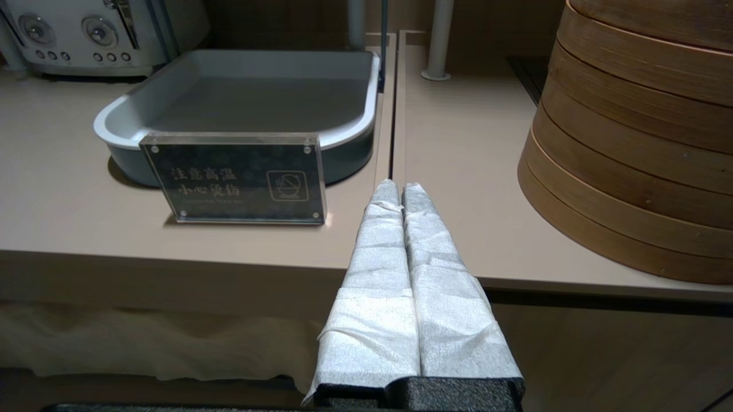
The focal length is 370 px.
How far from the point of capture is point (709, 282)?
0.832ft

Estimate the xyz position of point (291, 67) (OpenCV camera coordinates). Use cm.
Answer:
(-10.5, -20.0, 51.7)

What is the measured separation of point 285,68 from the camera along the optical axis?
20.41 inches

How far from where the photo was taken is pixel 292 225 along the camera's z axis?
0.987ft

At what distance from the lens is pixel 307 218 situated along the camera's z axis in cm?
29.9

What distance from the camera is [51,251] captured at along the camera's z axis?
28.1cm

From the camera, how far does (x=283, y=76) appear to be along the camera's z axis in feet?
1.712

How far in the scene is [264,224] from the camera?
11.94 inches

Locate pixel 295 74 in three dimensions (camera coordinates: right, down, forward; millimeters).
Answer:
(-100, -191, 519)

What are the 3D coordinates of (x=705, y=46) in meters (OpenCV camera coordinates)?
(0.175, -0.086, 0.192)

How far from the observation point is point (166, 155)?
26.8 centimetres

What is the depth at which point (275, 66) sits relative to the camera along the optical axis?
0.518 meters
